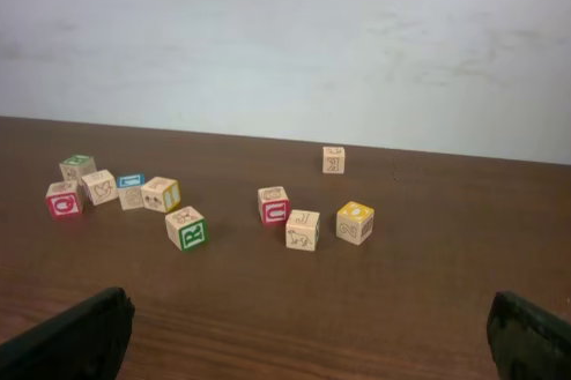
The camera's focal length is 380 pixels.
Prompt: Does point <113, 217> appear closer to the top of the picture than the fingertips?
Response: yes

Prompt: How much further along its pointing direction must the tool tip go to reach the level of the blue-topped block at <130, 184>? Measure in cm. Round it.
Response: 32

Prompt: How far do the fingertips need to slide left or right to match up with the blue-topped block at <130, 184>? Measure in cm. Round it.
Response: left by 21

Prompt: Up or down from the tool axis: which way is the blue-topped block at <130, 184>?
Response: down

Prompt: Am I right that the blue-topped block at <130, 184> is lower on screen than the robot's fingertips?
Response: no

